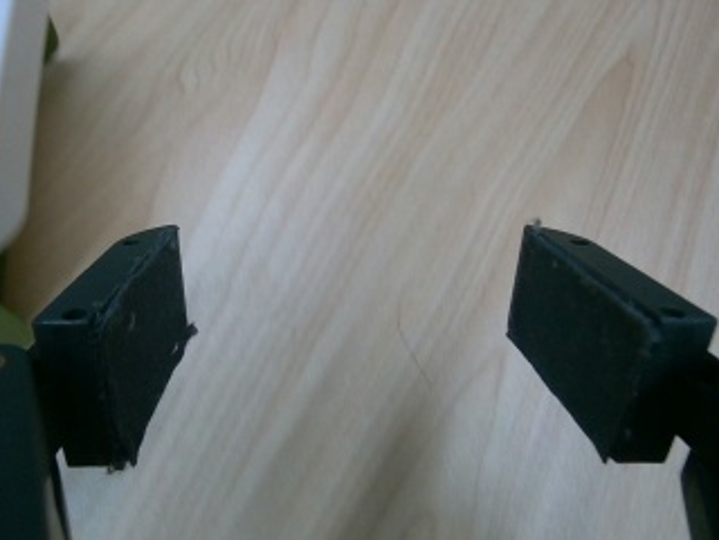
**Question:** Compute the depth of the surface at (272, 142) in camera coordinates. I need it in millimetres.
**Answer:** That's 189 mm.

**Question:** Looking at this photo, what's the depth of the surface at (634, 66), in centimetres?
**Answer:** It's roughly 21.3 cm from the lens.

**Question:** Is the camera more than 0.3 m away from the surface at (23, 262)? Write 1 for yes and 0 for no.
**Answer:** 0

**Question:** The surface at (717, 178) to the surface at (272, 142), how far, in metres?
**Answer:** 0.162 m or so.

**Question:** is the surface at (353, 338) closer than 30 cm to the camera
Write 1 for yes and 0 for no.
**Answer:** 1

